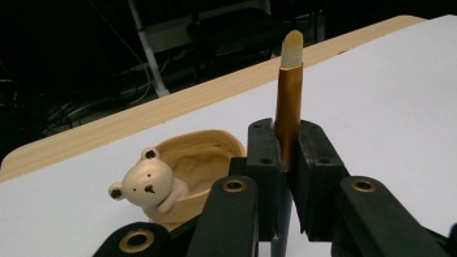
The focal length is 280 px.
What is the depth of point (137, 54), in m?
1.749
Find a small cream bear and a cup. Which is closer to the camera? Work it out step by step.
Small cream bear: pixel (146, 183), depth ≈ 15.2 cm
Cup: pixel (203, 157), depth ≈ 22.8 cm
Comparison: 15.2 < 22.8
Answer: small cream bear
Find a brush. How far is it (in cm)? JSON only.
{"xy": [287, 98], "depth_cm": 9.6}
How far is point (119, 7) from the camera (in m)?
1.556
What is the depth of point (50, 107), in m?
1.562
